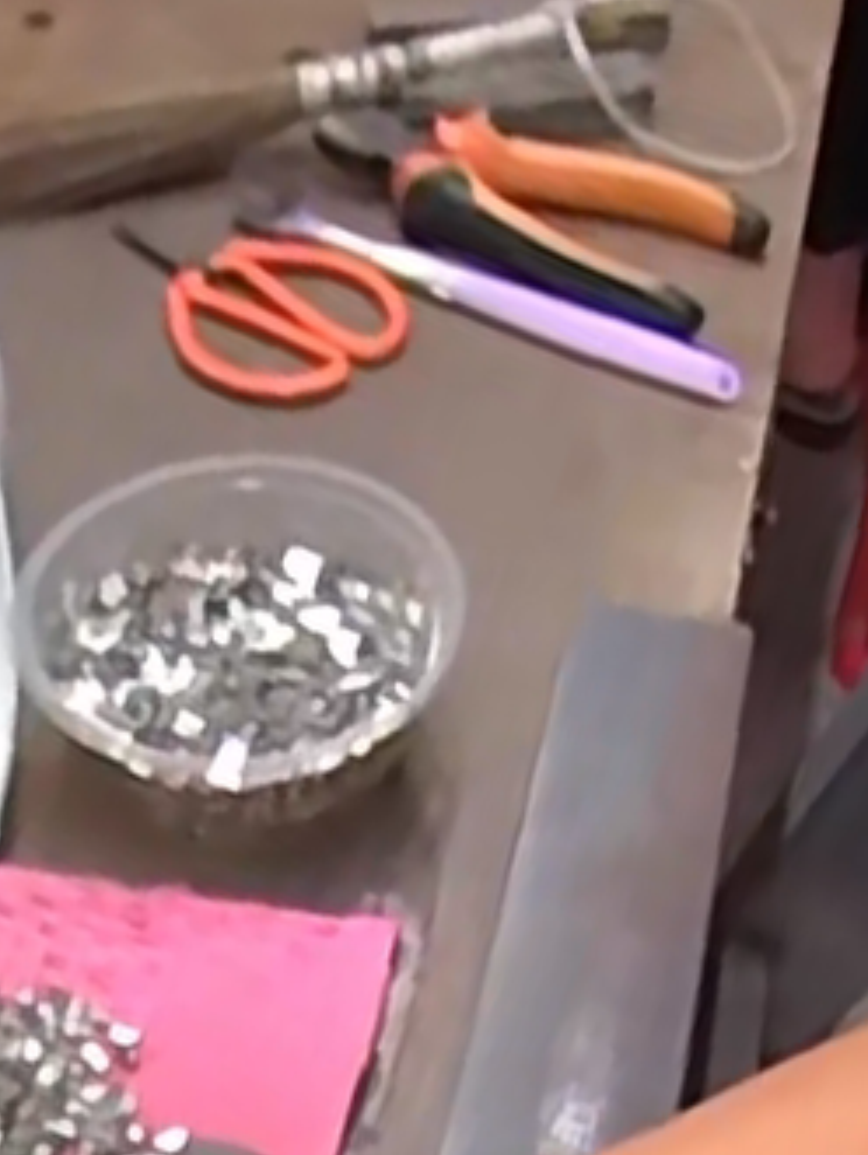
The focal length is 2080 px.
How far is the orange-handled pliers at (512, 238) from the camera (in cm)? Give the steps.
Edge pixels: (345, 124), (756, 261)
Real size across the view ≈ 14.1 cm
Size in pixels = √((756 − 345)² + (261 − 124)²) = 433 px
Distance = focal length × real size / size in pixels = 2080 × 14.1 / 433 = 67.7 cm
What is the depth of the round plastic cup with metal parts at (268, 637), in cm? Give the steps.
Edge pixels: (16, 629), (463, 629)
Real size across the view ≈ 11.1 cm
Size in pixels = 463 − 16 = 447 px
Distance = focal length × real size / size in pixels = 2080 × 11.1 / 447 = 51.7 cm
